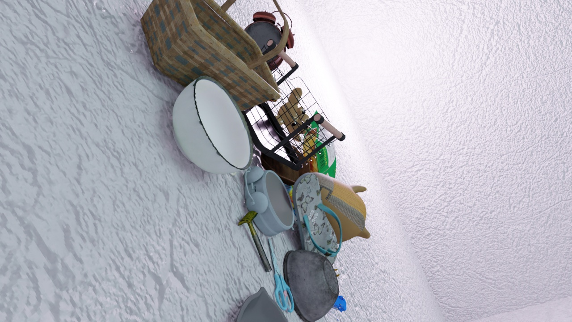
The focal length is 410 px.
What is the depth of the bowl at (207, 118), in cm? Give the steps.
Opposite edges: (212, 78), (212, 173)
Physical size ~ 14.5 cm
Size in pixels = 173 - 78 = 95 px
Depth = focal length * physical size / size in pixels = 410 * 14.5 / 95 = 62.6 cm
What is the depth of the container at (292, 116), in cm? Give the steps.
Opposite edges: (282, 51), (341, 140)
Physical size ~ 22.4 cm
Size in pixels = sqrt((341 - 282)**2 + (140 - 51)**2) = 107 px
Depth = focal length * physical size / size in pixels = 410 * 22.4 / 107 = 85.8 cm
